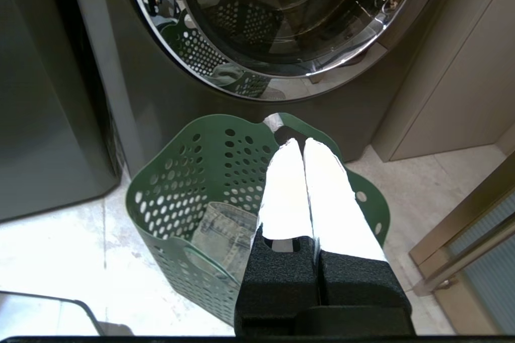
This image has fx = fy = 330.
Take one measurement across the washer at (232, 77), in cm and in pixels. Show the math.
True size ≈ 66.1 cm
Endpoints: (102, 77), (402, 77)
Size in pixels = 402 - 102 = 300 px
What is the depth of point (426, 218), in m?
0.947
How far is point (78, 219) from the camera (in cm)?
76.4
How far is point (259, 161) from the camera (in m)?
0.661
